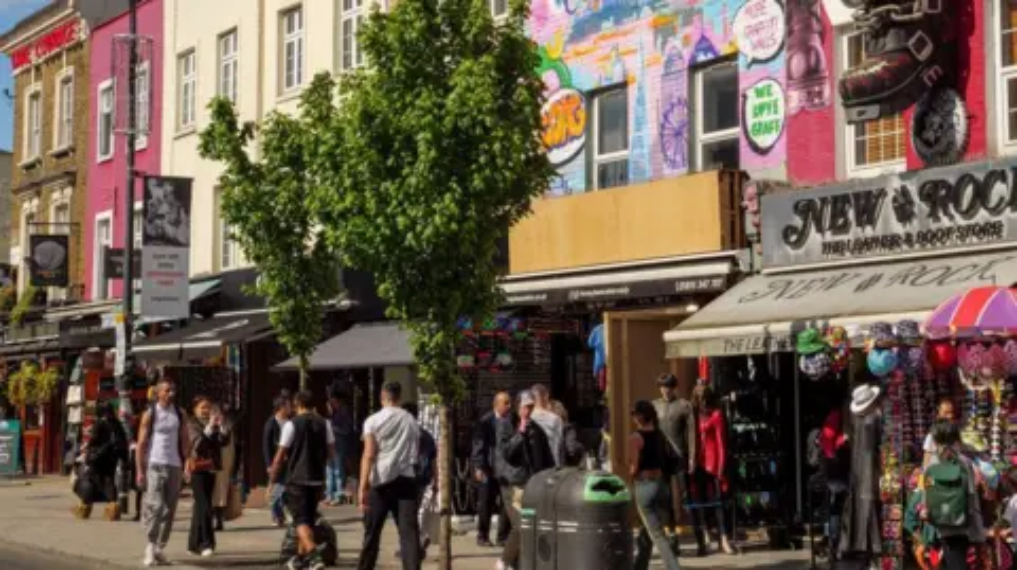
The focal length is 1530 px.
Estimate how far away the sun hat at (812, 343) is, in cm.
1360.9
